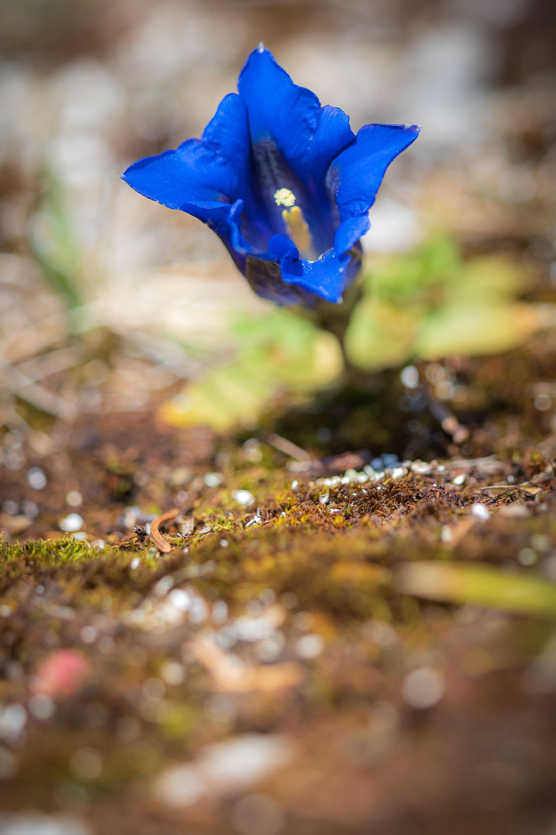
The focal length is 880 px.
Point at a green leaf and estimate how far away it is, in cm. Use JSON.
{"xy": [260, 372], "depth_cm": 16.9}
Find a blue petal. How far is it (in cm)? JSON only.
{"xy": [278, 107], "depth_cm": 13.8}
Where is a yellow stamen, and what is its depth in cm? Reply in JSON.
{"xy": [298, 231], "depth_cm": 14.9}
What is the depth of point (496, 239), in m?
0.215
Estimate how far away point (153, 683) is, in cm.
10.2
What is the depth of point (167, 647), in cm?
10.5
